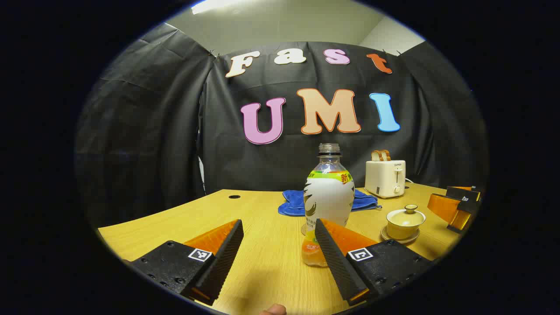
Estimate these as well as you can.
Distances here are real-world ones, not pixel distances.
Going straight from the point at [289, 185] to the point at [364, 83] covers 90.4 centimetres.
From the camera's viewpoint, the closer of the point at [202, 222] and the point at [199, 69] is the point at [202, 222].
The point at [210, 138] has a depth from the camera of 75.2 centimetres.
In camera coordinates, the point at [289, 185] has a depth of 72.6 centimetres.
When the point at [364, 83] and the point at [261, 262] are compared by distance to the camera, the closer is the point at [261, 262].
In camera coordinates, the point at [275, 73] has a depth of 72.9 centimetres.
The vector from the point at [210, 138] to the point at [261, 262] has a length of 77.7 centimetres.
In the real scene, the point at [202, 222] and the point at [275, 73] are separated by 93.6 centimetres, point to point.
